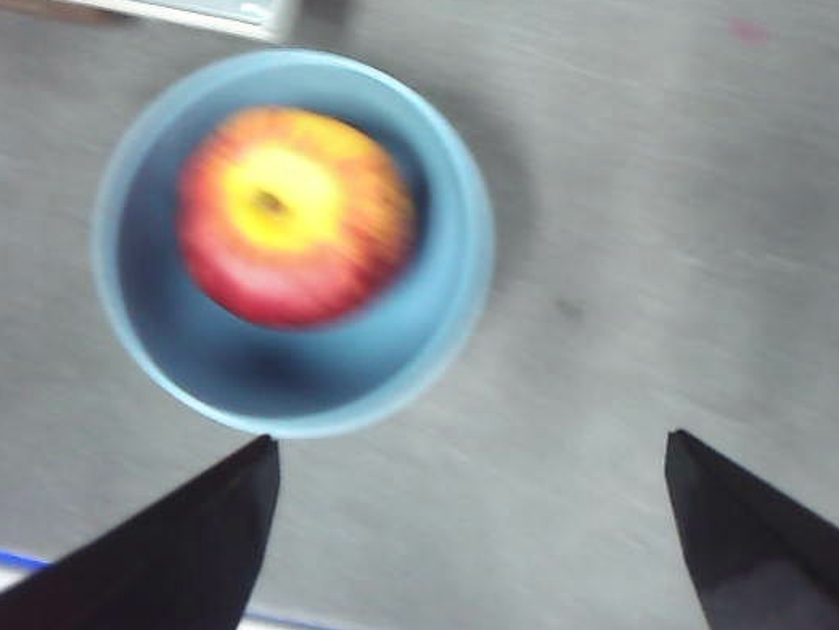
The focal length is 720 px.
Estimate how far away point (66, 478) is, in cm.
27.1
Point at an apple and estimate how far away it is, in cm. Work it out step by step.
Location: (294, 220)
Opposite edges: (296, 108), (296, 327)
Span in pixels = 327 - 108 = 219 px
Physical span: about 6.8 cm
Distance = focal length * physical span / span in pixels = 720 * 6.8 / 219 = 22.4 cm
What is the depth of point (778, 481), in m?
0.266
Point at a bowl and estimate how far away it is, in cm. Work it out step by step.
Location: (331, 380)
Opposite edges: (189, 403), (395, 79)
Span in pixels = sqrt((395 - 189)^2 + (403 - 79)^2) = 384 px
Physical span: about 12.0 cm
Distance = focal length * physical span / span in pixels = 720 * 12.0 / 384 = 22.5 cm
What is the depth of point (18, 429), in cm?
27.4
